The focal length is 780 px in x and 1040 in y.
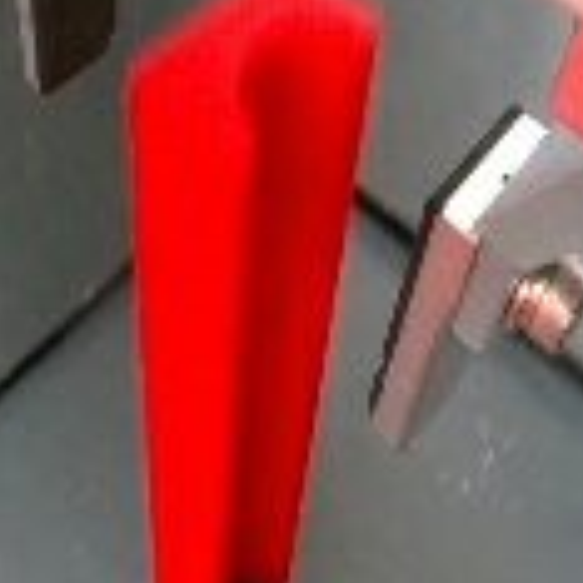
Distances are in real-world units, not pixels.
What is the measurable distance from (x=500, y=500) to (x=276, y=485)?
9.7 centimetres

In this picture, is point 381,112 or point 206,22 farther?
point 381,112

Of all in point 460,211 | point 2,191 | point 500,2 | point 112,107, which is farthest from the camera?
point 500,2

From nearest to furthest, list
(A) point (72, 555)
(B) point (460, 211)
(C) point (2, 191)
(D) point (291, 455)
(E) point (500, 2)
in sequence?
(B) point (460, 211) → (D) point (291, 455) → (A) point (72, 555) → (C) point (2, 191) → (E) point (500, 2)

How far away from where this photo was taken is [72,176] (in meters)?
0.279

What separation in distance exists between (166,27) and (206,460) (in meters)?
0.184

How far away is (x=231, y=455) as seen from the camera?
15.8 centimetres

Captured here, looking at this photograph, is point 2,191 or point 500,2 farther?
point 500,2

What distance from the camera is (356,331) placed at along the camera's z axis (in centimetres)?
29.9

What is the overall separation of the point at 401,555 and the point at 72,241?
14.0 cm

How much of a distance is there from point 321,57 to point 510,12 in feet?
0.648

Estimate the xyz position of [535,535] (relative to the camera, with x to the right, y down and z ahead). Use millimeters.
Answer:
(78, 60, 263)

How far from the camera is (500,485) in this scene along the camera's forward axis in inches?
10.69

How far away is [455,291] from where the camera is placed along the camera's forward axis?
11.7 cm

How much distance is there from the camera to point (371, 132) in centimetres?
32.6

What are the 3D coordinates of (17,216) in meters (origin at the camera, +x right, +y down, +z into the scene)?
(-0.096, -0.020, 0.266)

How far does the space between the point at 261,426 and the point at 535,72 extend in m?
0.170

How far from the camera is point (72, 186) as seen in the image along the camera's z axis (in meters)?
0.279

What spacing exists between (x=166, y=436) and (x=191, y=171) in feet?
0.195

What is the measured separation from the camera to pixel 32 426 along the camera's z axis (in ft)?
0.855

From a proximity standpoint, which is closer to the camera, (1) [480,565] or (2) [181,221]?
(2) [181,221]

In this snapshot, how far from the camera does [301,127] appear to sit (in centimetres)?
14.1

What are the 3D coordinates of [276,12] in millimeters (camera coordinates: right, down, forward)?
(-3, -34, 131)
